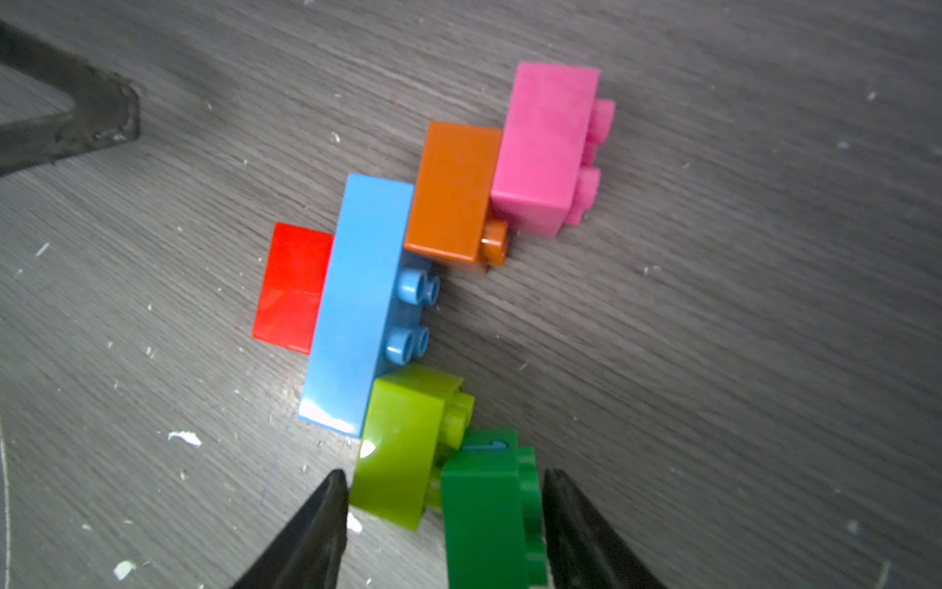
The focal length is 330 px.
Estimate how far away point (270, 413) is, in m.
0.12
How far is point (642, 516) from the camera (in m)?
0.10
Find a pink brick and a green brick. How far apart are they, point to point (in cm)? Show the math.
Pink brick: pixel (544, 189), depth ≈ 7.9 cm
Green brick: pixel (492, 504), depth ≈ 7.5 cm
Gap in the image plane ≈ 6.9 cm
Depth gap = 7.9 - 7.5 = 0.4 cm
Total distance = sqrt(gap in the image plane^2 + depth gap^2) = sqrt(6.9^2 + 0.4^2) = 6.9 cm
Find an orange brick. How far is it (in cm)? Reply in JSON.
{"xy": [456, 231], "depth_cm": 8.2}
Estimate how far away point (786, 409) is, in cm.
9.1
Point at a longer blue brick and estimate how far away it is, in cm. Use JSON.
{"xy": [380, 285], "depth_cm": 8.3}
